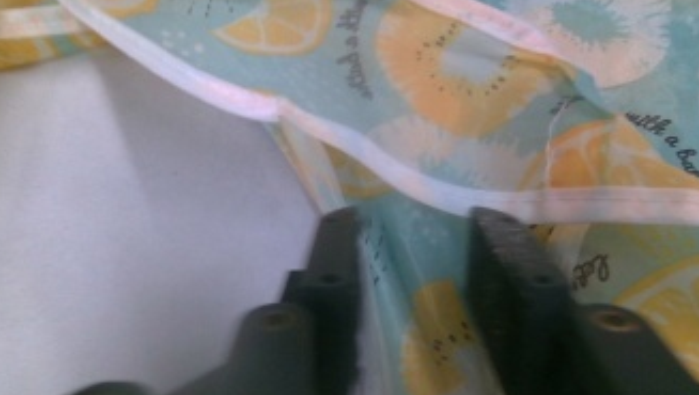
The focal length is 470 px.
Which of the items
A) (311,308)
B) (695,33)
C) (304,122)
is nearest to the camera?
(311,308)

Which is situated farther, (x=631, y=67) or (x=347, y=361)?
(x=631, y=67)

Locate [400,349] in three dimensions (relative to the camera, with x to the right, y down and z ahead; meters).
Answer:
(0.010, 0.029, 0.087)

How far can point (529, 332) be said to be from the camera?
69mm

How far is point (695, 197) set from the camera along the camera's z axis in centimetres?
9.1

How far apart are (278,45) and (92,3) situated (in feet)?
0.138

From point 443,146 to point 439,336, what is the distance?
41 mm

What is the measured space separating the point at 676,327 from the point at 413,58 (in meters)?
0.080

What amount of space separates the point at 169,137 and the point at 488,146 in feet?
0.272

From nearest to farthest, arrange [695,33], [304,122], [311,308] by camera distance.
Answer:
[311,308] < [304,122] < [695,33]

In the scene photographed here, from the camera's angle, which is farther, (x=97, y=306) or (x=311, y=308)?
(x=97, y=306)

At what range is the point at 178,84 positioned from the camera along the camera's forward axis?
0.377 ft

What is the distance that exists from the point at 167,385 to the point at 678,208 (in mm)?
116

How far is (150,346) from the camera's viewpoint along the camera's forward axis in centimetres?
10.9

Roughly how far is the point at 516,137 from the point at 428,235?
30 mm

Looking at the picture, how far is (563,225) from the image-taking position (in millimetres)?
93

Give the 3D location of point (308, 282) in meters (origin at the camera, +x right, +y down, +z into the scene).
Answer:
(-0.006, 0.013, 0.073)

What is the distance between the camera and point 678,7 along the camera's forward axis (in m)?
0.129

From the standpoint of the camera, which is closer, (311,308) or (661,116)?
(311,308)

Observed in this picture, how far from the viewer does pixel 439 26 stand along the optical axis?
116mm

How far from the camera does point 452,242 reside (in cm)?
9.6

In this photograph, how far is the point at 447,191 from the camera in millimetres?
99

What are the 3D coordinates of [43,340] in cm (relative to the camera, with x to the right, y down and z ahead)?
(-7.2, 3.4, 11.1)
